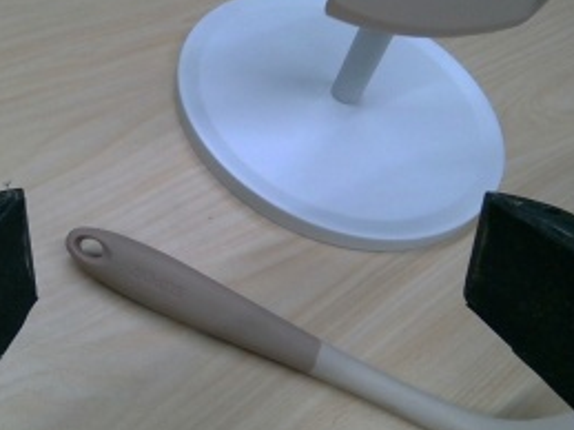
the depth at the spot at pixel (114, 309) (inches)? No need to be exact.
8
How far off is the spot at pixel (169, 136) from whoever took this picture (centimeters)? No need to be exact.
26
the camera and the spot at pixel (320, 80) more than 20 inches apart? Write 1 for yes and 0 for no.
0
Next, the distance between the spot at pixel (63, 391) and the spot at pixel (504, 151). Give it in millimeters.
284
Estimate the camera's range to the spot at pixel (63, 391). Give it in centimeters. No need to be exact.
18
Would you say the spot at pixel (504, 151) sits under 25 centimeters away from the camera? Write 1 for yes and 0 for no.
0
